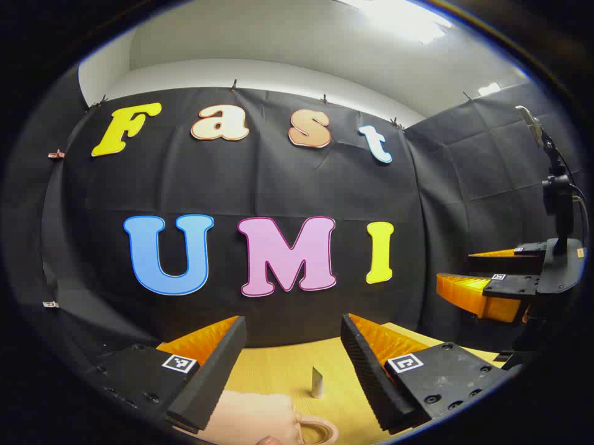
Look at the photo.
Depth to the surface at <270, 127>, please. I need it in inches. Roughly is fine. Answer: Roughly 28 in from the viewpoint.
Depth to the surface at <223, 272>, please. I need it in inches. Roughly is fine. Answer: Roughly 23 in from the viewpoint.
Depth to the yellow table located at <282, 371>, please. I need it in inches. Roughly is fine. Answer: Roughly 18 in from the viewpoint.
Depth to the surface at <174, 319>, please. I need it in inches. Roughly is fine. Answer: Roughly 20 in from the viewpoint.
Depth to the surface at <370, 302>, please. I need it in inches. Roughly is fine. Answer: Roughly 28 in from the viewpoint.
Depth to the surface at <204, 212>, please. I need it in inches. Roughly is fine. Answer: Roughly 23 in from the viewpoint.
